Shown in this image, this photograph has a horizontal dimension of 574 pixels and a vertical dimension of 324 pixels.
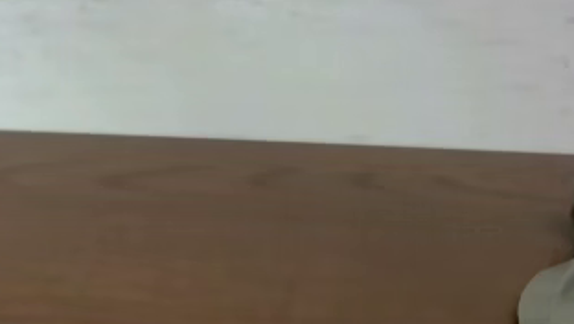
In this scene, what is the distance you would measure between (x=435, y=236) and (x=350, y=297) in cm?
11.1

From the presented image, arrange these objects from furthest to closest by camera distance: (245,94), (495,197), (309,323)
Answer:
1. (245,94)
2. (495,197)
3. (309,323)

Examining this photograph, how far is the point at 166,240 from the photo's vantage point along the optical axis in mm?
438

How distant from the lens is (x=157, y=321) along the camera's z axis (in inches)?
13.97

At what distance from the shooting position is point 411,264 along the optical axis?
0.436m

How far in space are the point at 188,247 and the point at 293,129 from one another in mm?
222

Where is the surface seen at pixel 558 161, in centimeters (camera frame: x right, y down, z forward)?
(25.8, 0.1, 61.6)

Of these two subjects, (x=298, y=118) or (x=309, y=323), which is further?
(x=298, y=118)

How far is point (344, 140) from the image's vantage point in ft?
2.049

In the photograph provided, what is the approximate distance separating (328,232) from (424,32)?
0.748ft

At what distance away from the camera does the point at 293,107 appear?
608mm

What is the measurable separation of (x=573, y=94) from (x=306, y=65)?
0.255 m

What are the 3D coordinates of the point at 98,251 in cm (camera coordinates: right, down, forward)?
(-13.7, 6.4, 41.8)

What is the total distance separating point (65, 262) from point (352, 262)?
20.5 centimetres

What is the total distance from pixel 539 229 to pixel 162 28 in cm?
37.0

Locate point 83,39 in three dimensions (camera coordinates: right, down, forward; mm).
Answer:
(-197, -119, 569)

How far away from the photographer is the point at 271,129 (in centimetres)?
61.6

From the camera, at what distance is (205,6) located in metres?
0.563

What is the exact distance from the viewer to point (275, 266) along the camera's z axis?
42.0cm

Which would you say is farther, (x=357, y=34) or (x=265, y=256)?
(x=357, y=34)

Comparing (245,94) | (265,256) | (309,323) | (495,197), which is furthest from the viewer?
(245,94)

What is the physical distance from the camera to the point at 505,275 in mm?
434

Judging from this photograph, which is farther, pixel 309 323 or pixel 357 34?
pixel 357 34
